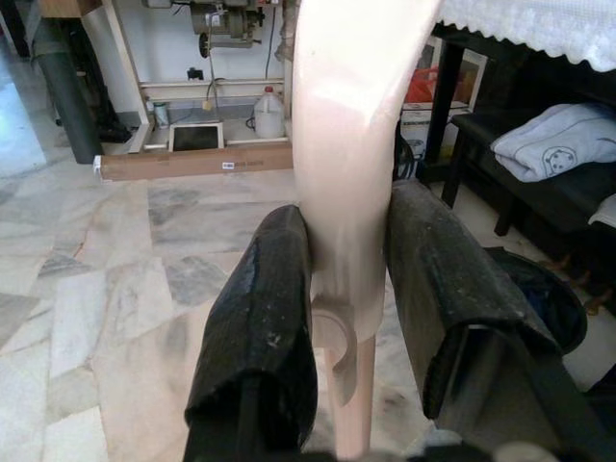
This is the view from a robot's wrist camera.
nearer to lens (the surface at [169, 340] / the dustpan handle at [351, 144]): dustpan handle at [351, 144]
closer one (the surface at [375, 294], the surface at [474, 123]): surface at [375, 294]
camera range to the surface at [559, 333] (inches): 29.0
